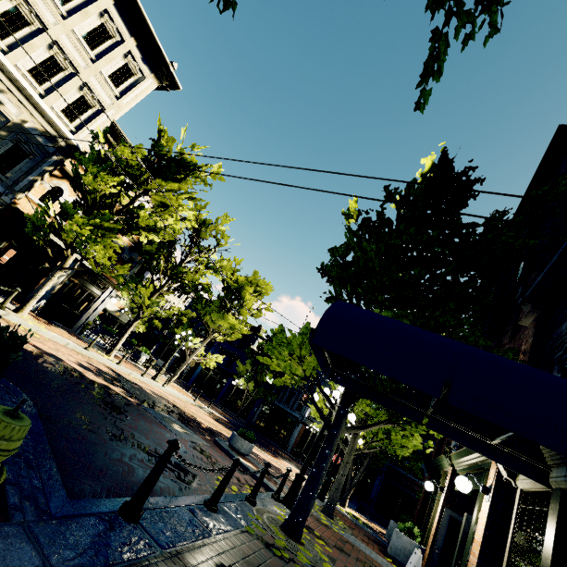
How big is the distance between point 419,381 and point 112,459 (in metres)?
4.97

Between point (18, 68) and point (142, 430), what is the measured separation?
589 inches

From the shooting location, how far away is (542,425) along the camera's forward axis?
137 inches

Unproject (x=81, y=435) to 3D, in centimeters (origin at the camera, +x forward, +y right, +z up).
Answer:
(493, -343, -258)

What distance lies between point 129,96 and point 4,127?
5.91 meters

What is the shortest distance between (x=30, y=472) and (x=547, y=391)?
5.94 meters

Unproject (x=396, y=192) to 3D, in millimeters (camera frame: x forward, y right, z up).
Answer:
(7103, 2671, 2141)

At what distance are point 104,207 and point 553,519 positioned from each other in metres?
16.7

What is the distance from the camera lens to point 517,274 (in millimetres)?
12421

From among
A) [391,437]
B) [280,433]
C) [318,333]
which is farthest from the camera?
[280,433]

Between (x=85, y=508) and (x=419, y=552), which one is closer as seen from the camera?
(x=85, y=508)

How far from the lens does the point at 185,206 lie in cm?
1490

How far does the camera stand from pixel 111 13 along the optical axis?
1384 centimetres

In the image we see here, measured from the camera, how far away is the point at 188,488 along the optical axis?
5.52 m

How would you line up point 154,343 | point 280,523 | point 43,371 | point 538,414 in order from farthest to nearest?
point 154,343, point 43,371, point 280,523, point 538,414

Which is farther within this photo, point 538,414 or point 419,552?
point 419,552

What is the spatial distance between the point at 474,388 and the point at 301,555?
172 inches

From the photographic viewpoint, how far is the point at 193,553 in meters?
3.41

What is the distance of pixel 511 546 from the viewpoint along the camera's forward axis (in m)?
5.18

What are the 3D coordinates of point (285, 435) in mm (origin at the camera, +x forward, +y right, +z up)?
(33087, 174, -17138)

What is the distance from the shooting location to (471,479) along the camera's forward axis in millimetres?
8394

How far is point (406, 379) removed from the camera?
4.11 meters

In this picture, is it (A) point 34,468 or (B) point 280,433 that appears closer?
(A) point 34,468
